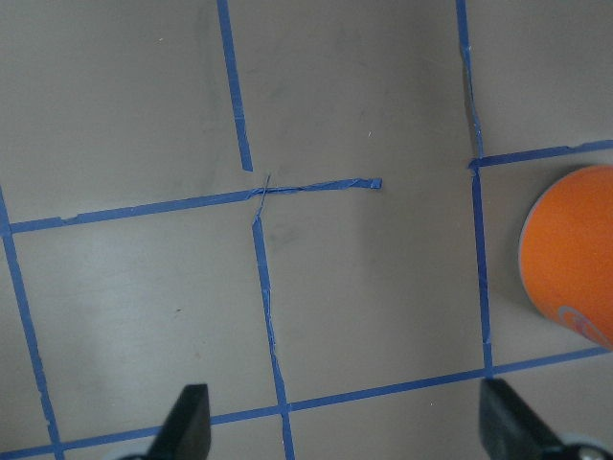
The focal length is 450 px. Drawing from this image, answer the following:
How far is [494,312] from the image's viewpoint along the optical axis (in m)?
0.494

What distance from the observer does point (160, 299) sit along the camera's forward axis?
45.7cm

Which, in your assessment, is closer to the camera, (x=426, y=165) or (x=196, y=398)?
(x=196, y=398)

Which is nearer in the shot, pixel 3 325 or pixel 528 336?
pixel 3 325

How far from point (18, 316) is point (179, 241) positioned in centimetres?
17.9

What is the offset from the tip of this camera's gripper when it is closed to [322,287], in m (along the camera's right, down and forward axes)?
(0.003, 0.001, 0.311)

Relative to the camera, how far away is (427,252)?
18.76 inches

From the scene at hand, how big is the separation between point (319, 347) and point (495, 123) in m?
0.301

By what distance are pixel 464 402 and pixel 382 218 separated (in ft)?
0.764

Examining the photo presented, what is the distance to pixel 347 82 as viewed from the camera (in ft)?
1.454

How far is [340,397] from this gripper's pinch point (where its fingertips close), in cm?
35.4

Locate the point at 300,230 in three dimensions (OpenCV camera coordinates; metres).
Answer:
(-0.008, -0.001, 0.460)

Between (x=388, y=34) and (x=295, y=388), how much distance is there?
1.247 feet

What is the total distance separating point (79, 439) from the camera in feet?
1.543

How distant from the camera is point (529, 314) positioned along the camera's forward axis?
49.8 centimetres

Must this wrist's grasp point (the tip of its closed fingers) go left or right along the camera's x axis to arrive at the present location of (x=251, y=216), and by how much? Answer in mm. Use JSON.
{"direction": "left", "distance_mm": 70}

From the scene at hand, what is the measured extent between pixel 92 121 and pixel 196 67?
0.370 ft

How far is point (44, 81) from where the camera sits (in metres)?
0.417

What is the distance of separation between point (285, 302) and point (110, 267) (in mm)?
181

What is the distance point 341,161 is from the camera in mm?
454

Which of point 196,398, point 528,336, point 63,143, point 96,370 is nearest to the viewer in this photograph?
point 196,398

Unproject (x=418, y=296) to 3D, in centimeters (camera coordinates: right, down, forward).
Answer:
(12.0, 7.1, 48.3)

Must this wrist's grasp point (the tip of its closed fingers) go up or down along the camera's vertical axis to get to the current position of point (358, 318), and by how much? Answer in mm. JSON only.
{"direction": "down", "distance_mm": 36}

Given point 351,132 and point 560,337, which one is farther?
point 560,337

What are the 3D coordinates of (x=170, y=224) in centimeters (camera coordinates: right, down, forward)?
(-13.7, -0.7, 44.7)

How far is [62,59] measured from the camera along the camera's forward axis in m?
0.416

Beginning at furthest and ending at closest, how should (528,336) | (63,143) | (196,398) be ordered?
1. (528,336)
2. (63,143)
3. (196,398)
